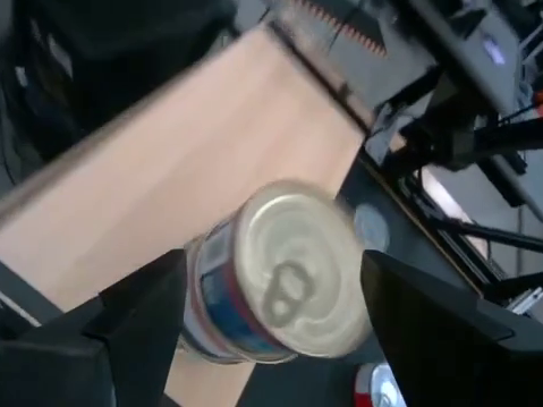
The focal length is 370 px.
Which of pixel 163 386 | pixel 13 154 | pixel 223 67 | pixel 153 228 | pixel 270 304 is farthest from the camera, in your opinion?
pixel 13 154

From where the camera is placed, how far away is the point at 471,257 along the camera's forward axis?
83.7cm

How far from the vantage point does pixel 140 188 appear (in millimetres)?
276

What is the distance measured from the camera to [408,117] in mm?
794

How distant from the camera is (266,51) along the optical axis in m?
0.438

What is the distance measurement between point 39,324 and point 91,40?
699mm

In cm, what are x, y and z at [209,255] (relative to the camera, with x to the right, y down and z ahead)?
(-3.2, 2.6, 18.1)

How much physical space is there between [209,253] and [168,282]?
100 mm

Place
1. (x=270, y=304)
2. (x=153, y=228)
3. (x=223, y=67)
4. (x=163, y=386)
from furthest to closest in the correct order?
(x=223, y=67) > (x=153, y=228) > (x=270, y=304) > (x=163, y=386)

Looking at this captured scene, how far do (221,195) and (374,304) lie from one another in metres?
0.232

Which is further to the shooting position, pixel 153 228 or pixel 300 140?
pixel 300 140

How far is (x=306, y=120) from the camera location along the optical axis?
43.2 centimetres

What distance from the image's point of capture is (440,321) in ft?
0.242

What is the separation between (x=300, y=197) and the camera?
186mm

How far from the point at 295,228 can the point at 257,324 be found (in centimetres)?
4.9

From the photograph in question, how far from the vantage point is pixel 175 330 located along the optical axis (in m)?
0.090

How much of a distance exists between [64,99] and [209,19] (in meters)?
0.404

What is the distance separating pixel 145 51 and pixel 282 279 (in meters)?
0.758

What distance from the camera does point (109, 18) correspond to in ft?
2.463

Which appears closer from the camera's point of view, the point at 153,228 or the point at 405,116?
the point at 153,228

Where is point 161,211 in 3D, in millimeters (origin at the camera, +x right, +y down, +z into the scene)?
(-86, 6, 279)

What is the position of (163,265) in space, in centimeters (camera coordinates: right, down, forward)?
(-2.7, 1.6, 9.0)
